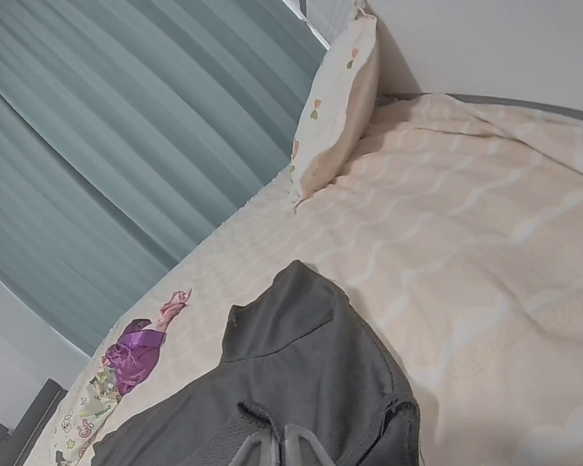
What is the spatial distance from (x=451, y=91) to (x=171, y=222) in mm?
1700

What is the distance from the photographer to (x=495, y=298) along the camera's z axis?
5.85 inches

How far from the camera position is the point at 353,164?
607mm

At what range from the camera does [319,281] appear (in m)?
0.327

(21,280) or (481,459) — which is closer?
(481,459)

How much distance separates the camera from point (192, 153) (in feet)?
5.307

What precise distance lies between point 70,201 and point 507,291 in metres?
2.269

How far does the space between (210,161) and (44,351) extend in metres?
2.454

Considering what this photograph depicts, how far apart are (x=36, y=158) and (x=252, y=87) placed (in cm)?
153.3

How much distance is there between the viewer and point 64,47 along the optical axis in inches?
51.22

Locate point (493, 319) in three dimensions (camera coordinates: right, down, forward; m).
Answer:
(0.115, 0.045, 0.141)

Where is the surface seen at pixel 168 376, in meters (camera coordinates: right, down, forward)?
(-0.216, 0.249, 0.442)

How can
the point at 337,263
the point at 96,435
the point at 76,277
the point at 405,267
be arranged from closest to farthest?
the point at 405,267
the point at 337,263
the point at 96,435
the point at 76,277

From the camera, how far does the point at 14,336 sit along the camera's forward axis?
1.905 metres

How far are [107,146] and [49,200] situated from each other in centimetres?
65.9

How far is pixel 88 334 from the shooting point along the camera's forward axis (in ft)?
7.190

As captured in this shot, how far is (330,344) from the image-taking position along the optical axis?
9.07 inches

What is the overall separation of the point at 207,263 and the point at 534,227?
2.833 ft

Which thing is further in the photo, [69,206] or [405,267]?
[69,206]

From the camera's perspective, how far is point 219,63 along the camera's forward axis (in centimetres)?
142.6

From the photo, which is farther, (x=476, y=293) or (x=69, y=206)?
(x=69, y=206)

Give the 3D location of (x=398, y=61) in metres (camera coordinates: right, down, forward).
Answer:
(0.222, -0.361, 0.559)

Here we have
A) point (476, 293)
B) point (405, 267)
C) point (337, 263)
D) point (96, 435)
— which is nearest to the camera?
point (476, 293)
